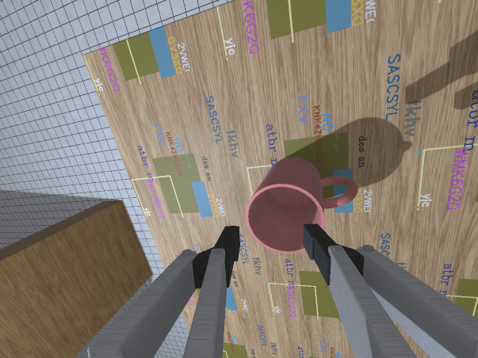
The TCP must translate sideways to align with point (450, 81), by 8 inches right.
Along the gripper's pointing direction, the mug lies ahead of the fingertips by 7 inches.
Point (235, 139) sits 8 inches from the gripper's fingertips.
